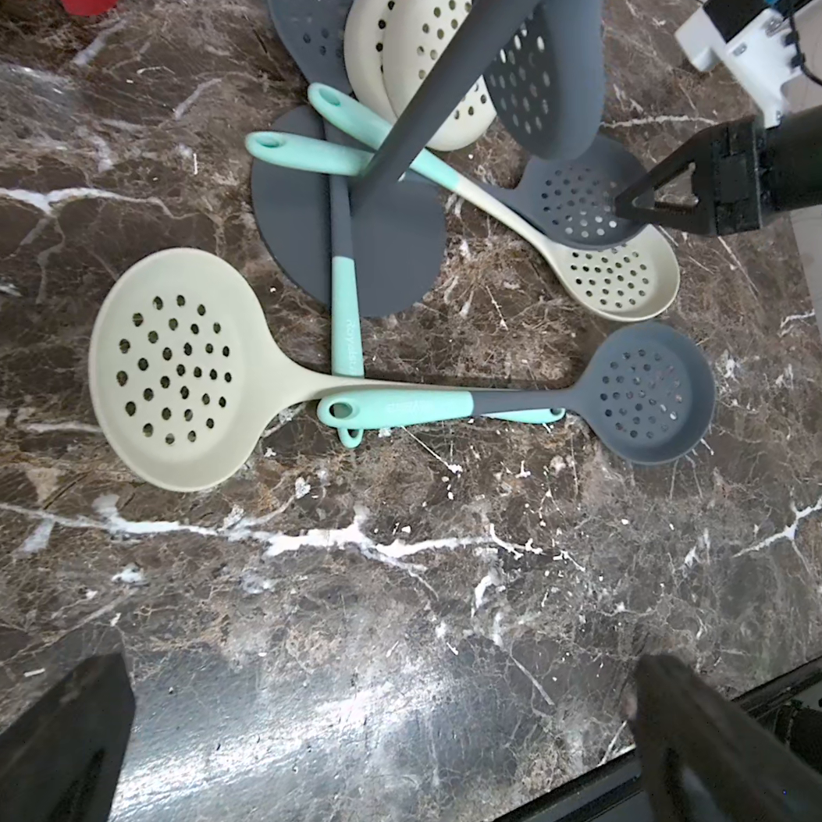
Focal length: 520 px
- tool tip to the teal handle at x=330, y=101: 30.0 cm
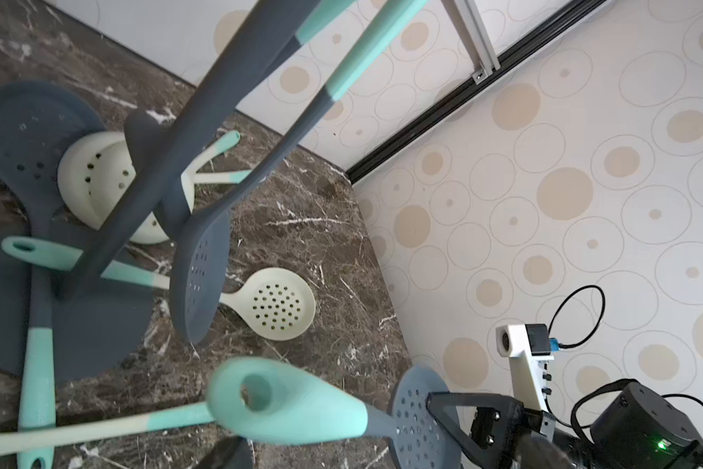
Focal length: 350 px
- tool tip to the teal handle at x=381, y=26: 16.0 cm
